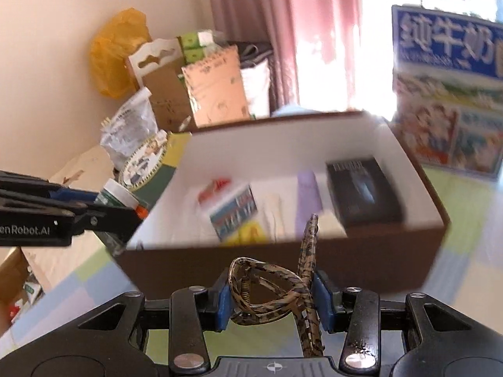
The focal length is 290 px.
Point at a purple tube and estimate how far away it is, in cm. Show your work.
Position in the image: (308, 196)
Edge pixels: (296, 203), (321, 205)
Apparent span = sqrt((321 - 296)**2 + (205 - 203)**2) = 25 px
Physical span ~ 3.7 cm
Distance = focal length * physical span / apparent span = 290 * 3.7 / 25 = 42.9 cm
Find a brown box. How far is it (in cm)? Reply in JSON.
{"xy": [380, 257], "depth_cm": 25.8}
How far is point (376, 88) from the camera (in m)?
1.39
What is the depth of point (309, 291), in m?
0.13
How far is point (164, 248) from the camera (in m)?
0.25
